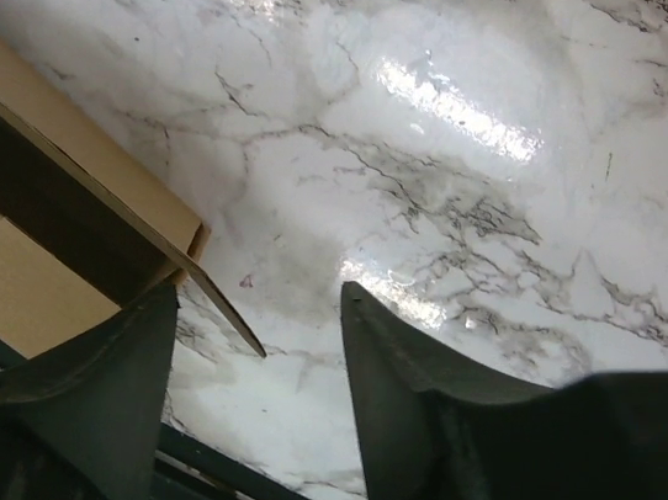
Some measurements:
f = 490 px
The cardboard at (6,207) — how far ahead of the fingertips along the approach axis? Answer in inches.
Close to 1.4 inches.
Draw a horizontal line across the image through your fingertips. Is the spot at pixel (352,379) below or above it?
The spot at pixel (352,379) appears below the fingertips in the image.
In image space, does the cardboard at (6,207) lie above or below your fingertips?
In the shot, the cardboard at (6,207) is above the fingertips.
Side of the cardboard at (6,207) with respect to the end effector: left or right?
left
